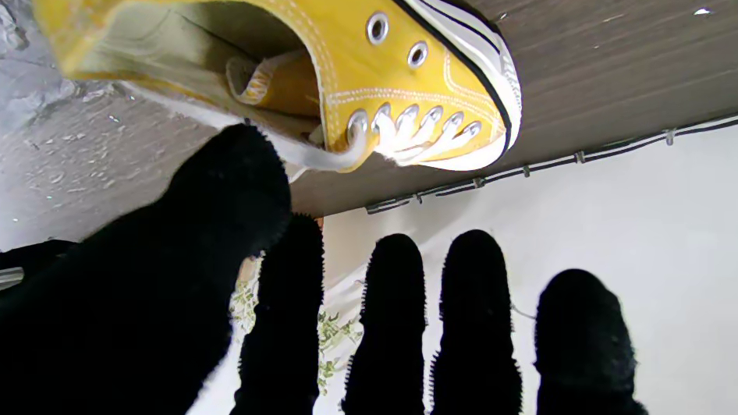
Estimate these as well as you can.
| pixel 338,268 z-depth | 51.4 centimetres |
| camera range gap pixel 590,135 over pixel 0,0 | 21.8 centimetres |
| range to pixel 28,118 | 21.8 centimetres |
| camera range to pixel 621,84 | 27.3 centimetres |
| pixel 612,380 depth from viewpoint | 9.1 centimetres |
